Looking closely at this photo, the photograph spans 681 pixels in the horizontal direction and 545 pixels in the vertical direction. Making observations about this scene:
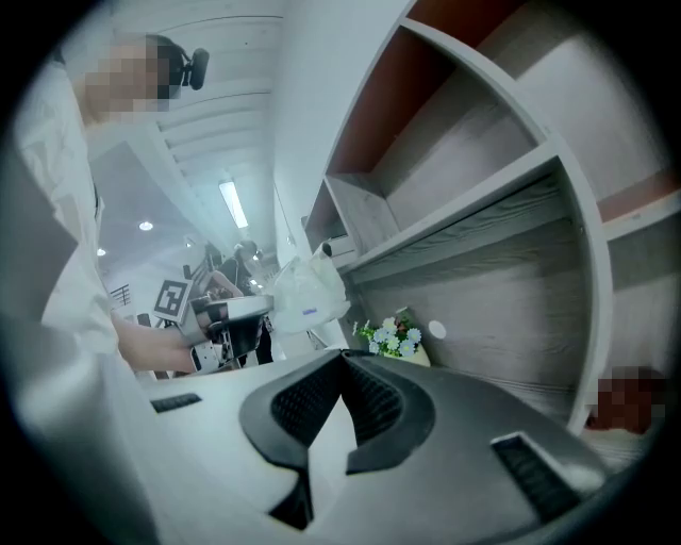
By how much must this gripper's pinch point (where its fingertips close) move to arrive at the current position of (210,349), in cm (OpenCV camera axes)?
(-17.8, 6.0, 6.9)

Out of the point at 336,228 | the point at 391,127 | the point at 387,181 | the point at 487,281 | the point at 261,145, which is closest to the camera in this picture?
the point at 487,281

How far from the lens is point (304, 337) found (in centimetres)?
152.6

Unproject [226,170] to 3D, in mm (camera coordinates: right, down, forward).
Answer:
(-1445, -1241, 1570)

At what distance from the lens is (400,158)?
0.286m

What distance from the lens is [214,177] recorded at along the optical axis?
1.560 m

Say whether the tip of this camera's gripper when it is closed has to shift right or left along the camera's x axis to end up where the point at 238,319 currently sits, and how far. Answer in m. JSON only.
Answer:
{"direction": "left", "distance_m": 0.147}

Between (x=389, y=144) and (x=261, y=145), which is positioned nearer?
(x=389, y=144)

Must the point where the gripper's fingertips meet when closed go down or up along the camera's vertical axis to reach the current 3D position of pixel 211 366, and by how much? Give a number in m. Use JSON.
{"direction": "down", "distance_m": 0.083}

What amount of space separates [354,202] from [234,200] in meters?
2.227

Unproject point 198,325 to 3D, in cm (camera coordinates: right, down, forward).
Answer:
(-19.2, 7.5, 16.7)

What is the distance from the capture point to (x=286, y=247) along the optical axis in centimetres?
206.7

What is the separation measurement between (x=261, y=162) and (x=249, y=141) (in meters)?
0.328

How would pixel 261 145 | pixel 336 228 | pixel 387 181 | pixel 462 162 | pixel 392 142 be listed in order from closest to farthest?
pixel 462 162 < pixel 392 142 < pixel 387 181 < pixel 336 228 < pixel 261 145

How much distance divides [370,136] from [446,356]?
52.1cm

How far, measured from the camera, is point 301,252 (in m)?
1.425

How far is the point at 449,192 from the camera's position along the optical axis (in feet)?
0.749

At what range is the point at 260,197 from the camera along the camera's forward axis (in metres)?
2.245

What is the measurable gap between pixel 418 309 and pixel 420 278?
9.0 centimetres

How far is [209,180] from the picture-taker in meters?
1.554

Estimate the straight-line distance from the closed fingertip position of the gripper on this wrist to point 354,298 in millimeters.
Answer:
526

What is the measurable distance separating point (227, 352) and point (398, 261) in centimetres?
40.2

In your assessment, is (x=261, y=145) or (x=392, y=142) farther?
(x=261, y=145)

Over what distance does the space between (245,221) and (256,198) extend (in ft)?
1.467

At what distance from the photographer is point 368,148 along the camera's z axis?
0.287 meters

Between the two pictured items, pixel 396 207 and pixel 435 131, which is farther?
pixel 396 207

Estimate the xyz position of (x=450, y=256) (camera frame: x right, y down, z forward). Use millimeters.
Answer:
(203, -25, 263)
